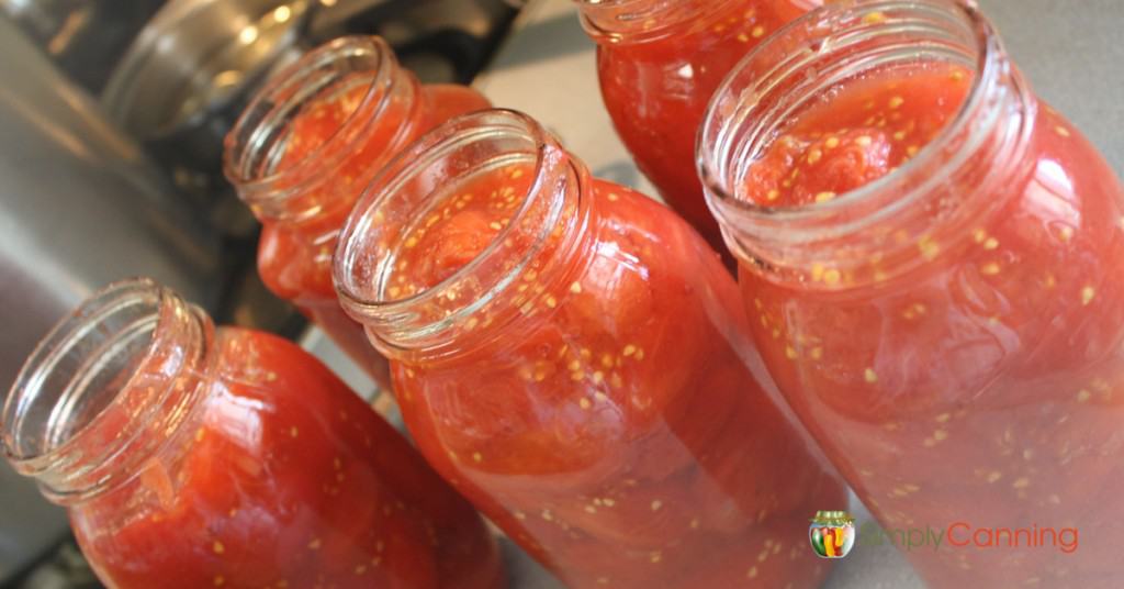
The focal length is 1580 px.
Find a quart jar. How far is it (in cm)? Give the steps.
Location: (328, 165)
Endpoints: (288, 300), (366, 36)
Apparent size = √((366 − 288)² + (300 − 36)²) = 275 px
Actual size ≈ 9.1 cm
Depth = focal length × actual size ÷ apparent size = 1580 × 9.1 ÷ 275 = 52.3 cm
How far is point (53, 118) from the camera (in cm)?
60.4
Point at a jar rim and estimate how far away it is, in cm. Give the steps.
Location: (391, 191)
Endpoints: (348, 313), (547, 131)
Apparent size = √((547 − 348)² + (313 − 131)²) = 270 px
Actual size ≈ 7.2 cm
Depth = focal length × actual size ÷ apparent size = 1580 × 7.2 ÷ 270 = 42.1 cm
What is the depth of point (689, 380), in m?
0.404
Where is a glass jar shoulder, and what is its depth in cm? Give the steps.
Location: (595, 349)
Endpoints: (419, 441), (722, 268)
Apparent size = √((722 − 419)² + (441 − 268)²) = 349 px
Actual size ≈ 8.8 cm
Depth = focal length × actual size ÷ apparent size = 1580 × 8.8 ÷ 349 = 39.8 cm
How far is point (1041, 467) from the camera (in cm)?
36.5
